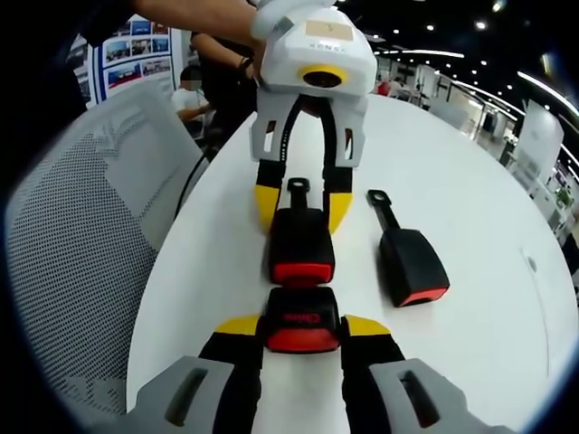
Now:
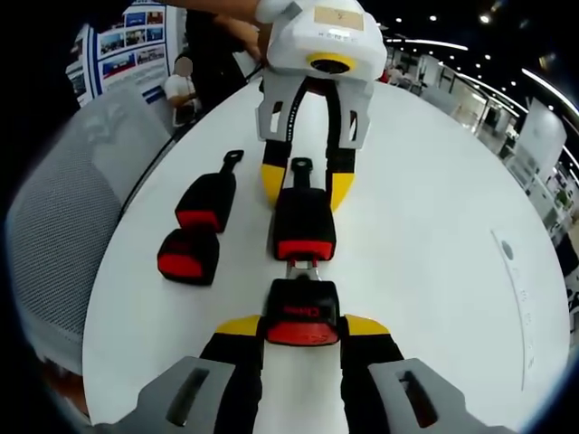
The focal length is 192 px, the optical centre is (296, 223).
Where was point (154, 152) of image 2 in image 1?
[187, 171]
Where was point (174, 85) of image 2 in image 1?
[180, 99]
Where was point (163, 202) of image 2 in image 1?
[221, 239]
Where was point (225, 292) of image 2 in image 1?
hidden
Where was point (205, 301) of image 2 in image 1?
[327, 365]
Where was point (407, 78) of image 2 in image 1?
[406, 89]
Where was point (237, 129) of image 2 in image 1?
hidden
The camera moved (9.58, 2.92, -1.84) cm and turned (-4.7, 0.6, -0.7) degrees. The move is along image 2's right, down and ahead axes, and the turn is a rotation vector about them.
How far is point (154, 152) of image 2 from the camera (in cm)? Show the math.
Same point in image 1: (187, 171)
Lens distortion: too large to triangulate
Estimated depth: about 27.9 cm
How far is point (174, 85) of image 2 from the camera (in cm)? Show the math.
Same point in image 1: (180, 99)
Lens distortion: too large to triangulate
Estimated depth: about 131.7 cm
